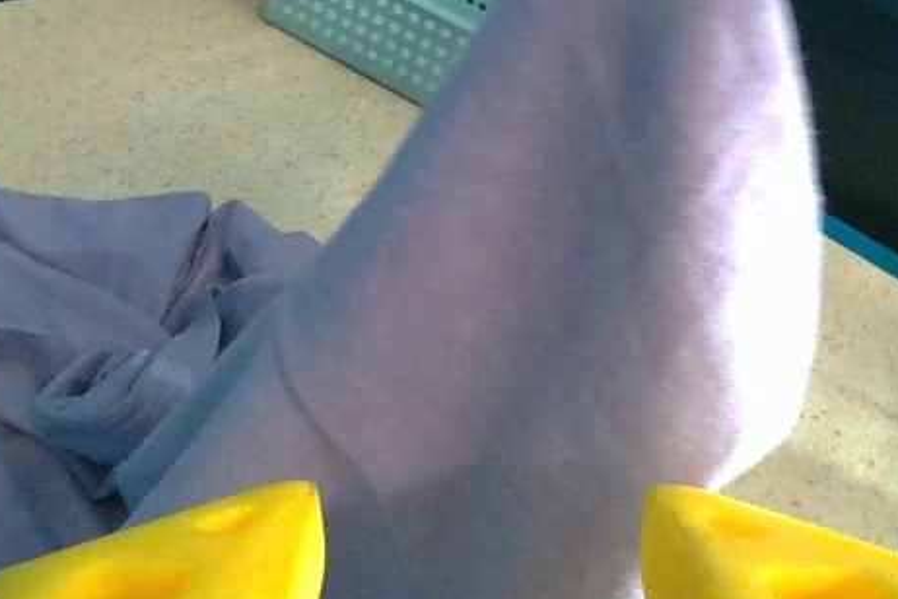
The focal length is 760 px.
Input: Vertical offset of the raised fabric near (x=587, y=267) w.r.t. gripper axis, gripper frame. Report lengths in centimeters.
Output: Moving 2.6 cm up aligns it.
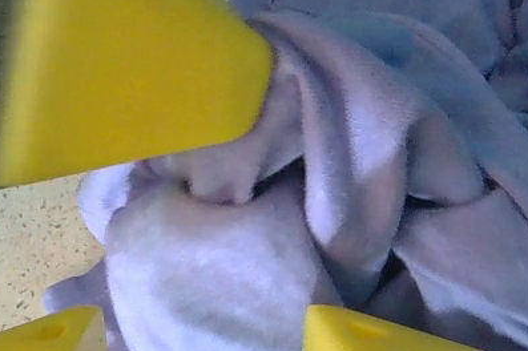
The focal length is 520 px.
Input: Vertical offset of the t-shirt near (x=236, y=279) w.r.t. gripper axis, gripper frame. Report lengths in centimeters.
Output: Moving 0.5 cm up aligns it.
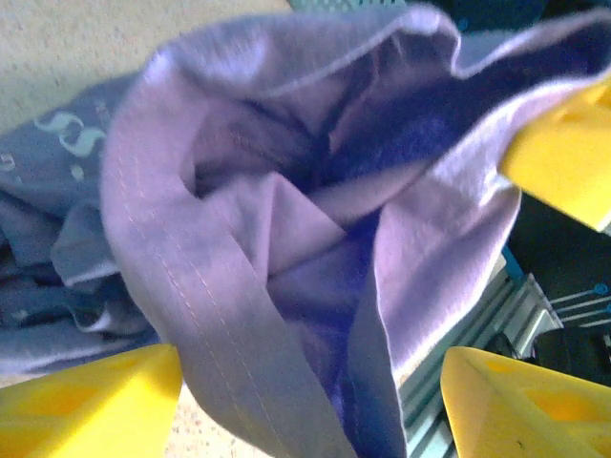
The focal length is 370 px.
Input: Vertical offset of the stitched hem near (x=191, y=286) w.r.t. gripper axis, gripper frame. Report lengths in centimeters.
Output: Moving 1.9 cm up aligns it.
